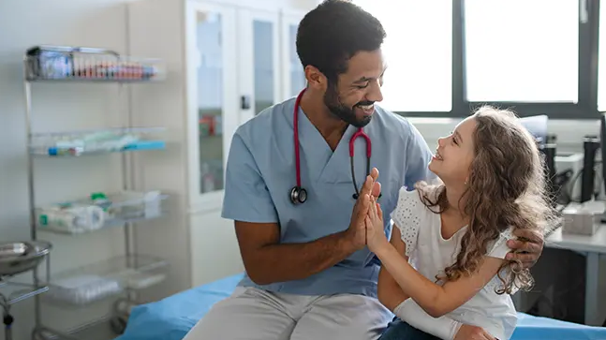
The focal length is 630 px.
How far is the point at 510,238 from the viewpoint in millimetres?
1364

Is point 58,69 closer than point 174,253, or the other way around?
point 58,69

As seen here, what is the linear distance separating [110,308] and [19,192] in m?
0.80

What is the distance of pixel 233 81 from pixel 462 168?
6.87 feet

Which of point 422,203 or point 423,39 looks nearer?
point 422,203

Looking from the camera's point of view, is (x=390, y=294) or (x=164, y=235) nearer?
(x=390, y=294)

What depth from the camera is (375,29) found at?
1.55 metres

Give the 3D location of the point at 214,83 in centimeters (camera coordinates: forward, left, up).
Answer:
(323, 46, 44)

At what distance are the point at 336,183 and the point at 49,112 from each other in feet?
5.67

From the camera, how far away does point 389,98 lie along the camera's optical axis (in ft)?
14.2

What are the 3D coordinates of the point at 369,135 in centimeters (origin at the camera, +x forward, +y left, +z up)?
(167, -18, 9)

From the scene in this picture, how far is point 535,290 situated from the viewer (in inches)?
98.3

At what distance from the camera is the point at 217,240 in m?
3.30

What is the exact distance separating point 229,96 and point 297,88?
2.18 feet

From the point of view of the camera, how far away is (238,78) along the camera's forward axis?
11.0ft

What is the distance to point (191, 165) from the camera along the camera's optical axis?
3096 millimetres

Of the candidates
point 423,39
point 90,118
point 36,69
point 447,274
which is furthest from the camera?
point 423,39

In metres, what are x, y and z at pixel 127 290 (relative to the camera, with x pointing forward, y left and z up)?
(3.19, 0.89, -0.61)

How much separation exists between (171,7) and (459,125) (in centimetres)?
197

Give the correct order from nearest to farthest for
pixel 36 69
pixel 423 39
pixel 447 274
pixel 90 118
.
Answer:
pixel 447 274
pixel 36 69
pixel 90 118
pixel 423 39

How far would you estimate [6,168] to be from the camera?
8.76 ft

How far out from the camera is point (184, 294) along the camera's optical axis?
6.82 ft

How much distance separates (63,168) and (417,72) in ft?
7.76
